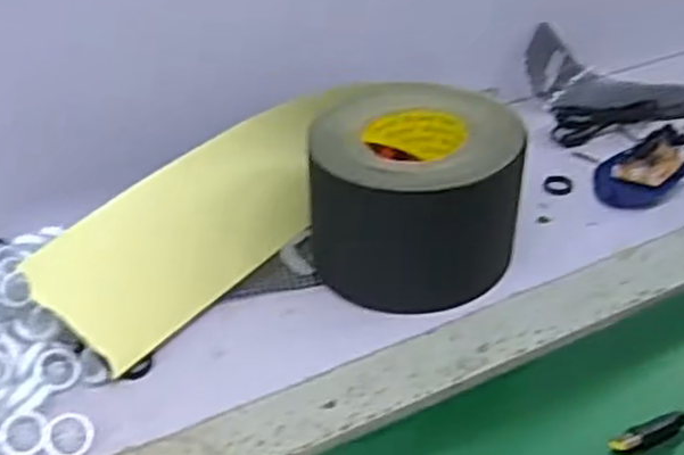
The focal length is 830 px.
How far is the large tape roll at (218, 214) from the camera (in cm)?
57.6
